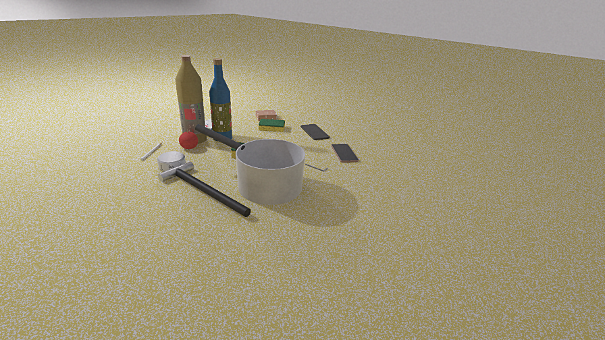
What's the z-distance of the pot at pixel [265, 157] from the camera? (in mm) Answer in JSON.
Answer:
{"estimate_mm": 1060}
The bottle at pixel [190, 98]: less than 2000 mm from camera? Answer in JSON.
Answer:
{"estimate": true}
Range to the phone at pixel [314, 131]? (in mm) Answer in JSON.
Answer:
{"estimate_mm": 1386}
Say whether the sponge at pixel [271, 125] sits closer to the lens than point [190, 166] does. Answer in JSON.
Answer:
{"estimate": false}
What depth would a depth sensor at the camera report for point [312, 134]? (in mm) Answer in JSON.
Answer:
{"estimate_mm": 1359}
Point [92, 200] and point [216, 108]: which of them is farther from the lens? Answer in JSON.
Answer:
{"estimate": "point [216, 108]"}
